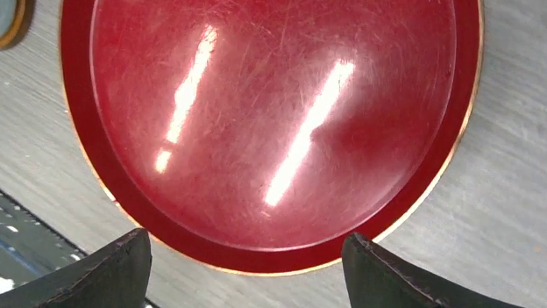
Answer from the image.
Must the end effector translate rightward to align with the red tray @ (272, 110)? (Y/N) Y
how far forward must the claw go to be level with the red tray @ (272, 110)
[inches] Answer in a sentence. The approach-axis offset between the TCP and the red tray @ (272, 110) is 5.7 in.
